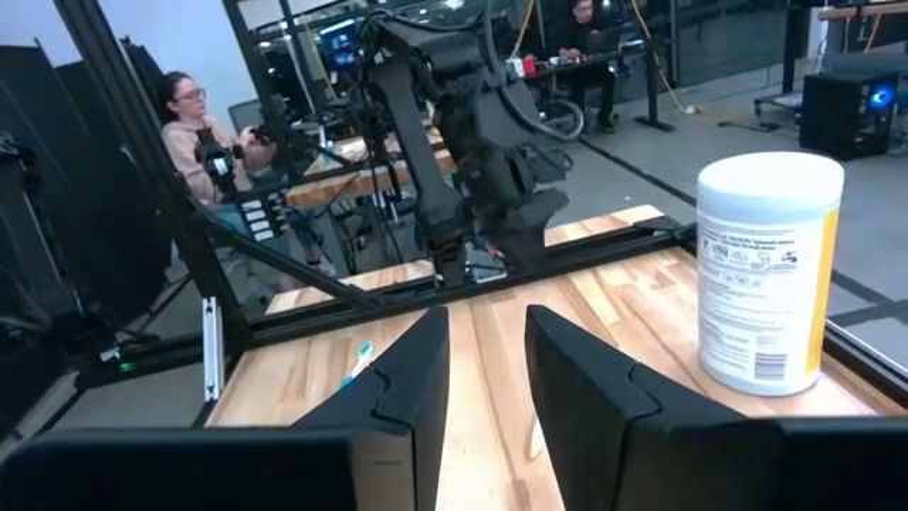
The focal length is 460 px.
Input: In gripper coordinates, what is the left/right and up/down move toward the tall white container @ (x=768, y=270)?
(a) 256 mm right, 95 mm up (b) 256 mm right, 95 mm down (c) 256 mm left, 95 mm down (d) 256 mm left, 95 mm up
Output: b
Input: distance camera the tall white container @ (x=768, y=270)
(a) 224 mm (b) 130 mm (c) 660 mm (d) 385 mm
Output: d
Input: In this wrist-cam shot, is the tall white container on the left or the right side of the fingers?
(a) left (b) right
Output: b
